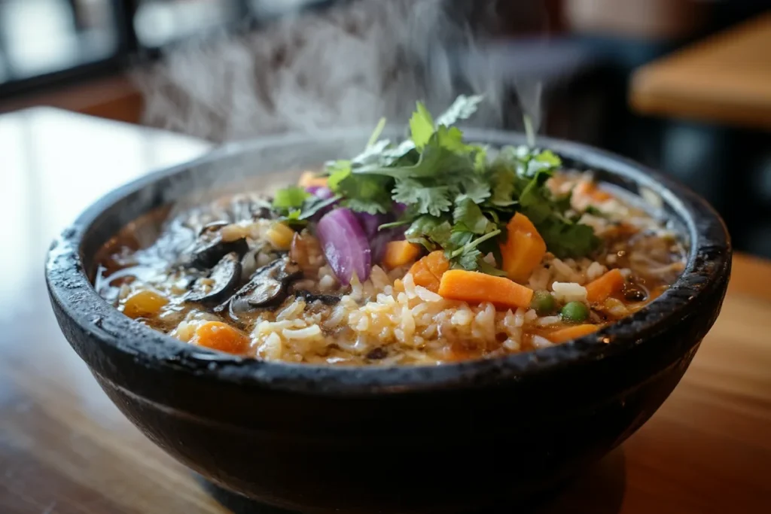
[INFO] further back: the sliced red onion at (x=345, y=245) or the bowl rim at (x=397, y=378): The sliced red onion.
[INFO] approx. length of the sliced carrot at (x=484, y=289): 2.5 centimeters.
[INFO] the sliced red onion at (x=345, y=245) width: 1.3 centimeters.
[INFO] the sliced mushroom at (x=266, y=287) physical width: 1.1 centimeters.
